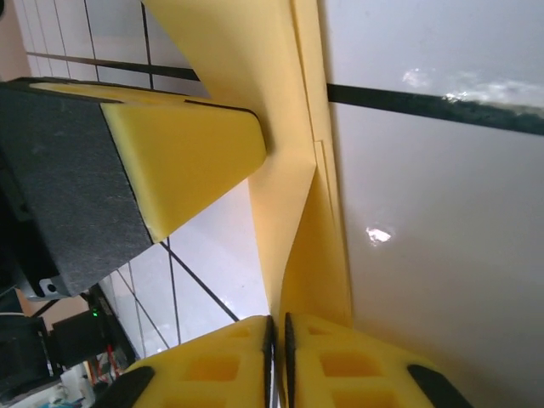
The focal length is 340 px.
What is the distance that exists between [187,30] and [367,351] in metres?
0.106

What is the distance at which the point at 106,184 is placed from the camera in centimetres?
7.7

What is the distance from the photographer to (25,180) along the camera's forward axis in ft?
0.269

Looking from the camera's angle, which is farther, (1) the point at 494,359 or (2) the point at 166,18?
(2) the point at 166,18

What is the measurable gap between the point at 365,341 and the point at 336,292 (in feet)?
0.066

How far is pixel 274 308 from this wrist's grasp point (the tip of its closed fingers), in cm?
0.8

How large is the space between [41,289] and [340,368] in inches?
3.59

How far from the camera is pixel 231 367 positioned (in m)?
0.069

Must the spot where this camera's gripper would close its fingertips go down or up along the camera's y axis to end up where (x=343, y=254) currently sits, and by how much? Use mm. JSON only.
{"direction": "up", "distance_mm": 22}

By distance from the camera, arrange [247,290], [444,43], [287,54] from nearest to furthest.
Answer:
[444,43]
[287,54]
[247,290]

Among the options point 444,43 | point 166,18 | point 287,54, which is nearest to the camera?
point 444,43

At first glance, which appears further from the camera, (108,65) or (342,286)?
(108,65)

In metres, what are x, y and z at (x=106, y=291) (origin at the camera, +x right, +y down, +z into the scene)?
(-0.226, 0.116, 0.457)

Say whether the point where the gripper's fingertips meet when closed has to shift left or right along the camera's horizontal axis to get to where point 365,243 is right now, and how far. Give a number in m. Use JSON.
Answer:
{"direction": "right", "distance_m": 0.021}

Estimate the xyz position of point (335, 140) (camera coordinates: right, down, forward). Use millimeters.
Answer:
(15, -16, 82)

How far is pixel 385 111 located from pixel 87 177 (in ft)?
0.223

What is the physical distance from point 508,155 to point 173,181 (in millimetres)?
67

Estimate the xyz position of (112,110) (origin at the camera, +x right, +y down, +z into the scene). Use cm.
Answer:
(-3.3, -2.0, 7.0)

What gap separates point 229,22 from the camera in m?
0.092

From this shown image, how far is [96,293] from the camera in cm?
48.4

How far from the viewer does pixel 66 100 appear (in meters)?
0.072

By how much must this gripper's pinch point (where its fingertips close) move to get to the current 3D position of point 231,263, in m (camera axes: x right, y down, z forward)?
(-0.019, -0.011, 0.047)

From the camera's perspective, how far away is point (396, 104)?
0.220ft

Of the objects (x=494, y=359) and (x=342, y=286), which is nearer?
(x=494, y=359)

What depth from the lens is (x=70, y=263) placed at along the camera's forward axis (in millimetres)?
90

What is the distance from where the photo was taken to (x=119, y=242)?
83 millimetres

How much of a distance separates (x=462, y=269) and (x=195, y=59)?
0.098 meters
